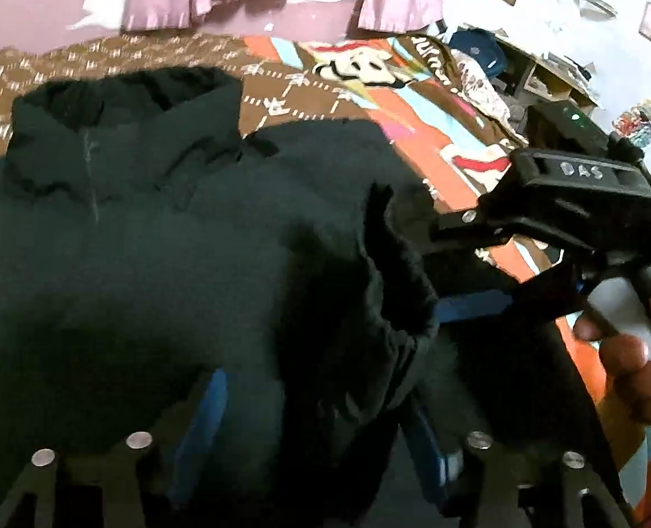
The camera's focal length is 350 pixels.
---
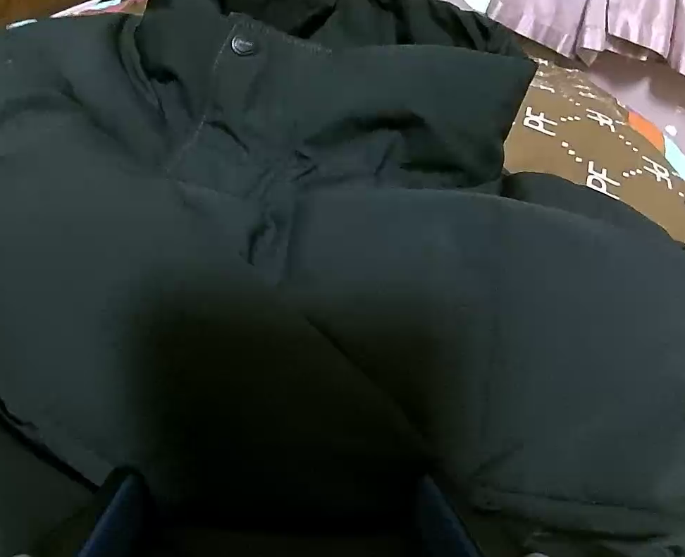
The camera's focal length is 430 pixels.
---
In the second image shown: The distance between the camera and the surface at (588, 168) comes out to 0.259 m.
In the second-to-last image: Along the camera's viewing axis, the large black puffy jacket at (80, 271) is 0.173 m out.
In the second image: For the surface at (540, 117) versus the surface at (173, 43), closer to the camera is the surface at (173, 43).
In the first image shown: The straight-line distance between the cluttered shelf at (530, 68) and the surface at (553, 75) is 0.291 m.
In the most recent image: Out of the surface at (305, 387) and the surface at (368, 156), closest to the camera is the surface at (305, 387).
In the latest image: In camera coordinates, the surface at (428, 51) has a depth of 0.185 m.
